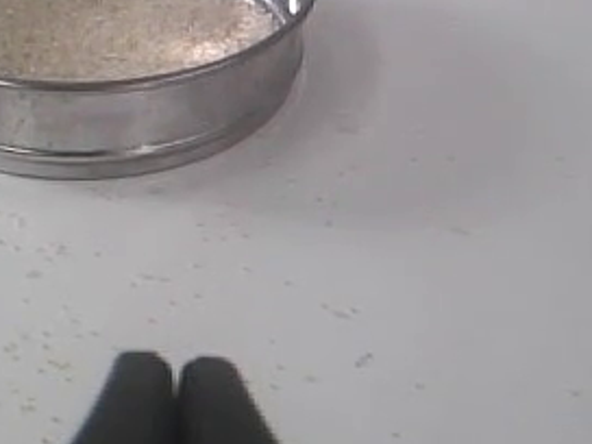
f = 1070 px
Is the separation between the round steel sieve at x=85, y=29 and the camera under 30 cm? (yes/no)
No.
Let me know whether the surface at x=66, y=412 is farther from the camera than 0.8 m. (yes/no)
No.
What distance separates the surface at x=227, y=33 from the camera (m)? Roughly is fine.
Approximately 0.52 m.
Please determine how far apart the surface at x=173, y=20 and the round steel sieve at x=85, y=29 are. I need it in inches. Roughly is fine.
The distance is about 2 in.
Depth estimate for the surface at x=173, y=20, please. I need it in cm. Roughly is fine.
About 53 cm.
